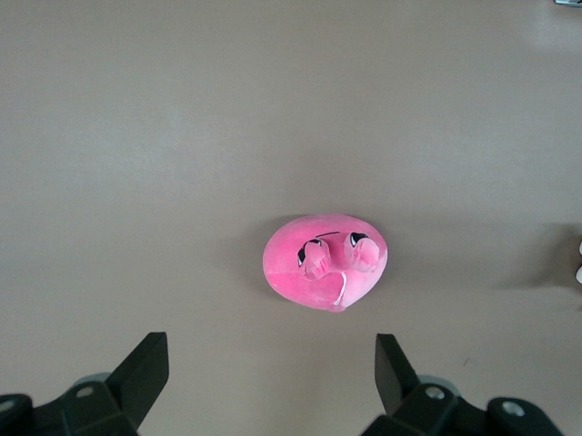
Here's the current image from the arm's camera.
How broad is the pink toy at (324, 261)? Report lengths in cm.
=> 17.2 centimeters
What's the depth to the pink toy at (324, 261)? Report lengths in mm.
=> 433 millimeters
